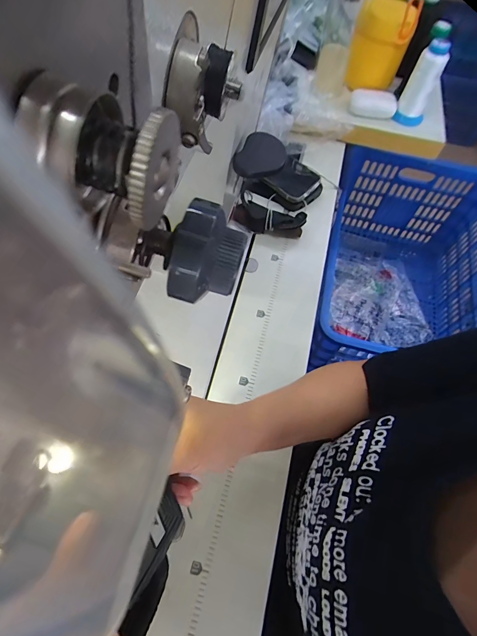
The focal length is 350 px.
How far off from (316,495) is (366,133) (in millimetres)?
611

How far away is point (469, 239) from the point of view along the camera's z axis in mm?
950

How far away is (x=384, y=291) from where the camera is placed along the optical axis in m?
1.047

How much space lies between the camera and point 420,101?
23.83 inches

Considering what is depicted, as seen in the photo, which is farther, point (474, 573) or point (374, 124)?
point (374, 124)

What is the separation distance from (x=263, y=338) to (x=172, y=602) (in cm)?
29.6

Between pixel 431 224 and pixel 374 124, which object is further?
pixel 431 224

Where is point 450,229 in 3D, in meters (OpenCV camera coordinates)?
(0.643, -0.267, 1.054)

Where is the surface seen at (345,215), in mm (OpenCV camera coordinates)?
(338, -324, 1103)

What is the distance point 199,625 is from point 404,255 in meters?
1.102

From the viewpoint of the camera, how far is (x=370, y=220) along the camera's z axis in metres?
1.098

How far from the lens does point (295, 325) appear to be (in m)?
0.479

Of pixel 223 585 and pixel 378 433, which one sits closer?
pixel 378 433

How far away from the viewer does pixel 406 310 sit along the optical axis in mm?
1025

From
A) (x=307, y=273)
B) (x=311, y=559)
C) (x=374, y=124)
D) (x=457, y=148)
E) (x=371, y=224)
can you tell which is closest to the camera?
(x=311, y=559)

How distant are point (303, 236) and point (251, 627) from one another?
474mm

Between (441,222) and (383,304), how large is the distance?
0.983ft

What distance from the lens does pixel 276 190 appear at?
555 mm

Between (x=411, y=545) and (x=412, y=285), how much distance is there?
96.7 cm

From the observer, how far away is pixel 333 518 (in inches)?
10.95

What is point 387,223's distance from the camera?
1.090 m

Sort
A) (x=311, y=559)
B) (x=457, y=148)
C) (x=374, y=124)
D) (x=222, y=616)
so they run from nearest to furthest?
(x=311, y=559) < (x=222, y=616) < (x=374, y=124) < (x=457, y=148)

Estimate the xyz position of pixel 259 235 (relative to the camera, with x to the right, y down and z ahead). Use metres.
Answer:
(0.033, -0.127, 0.535)
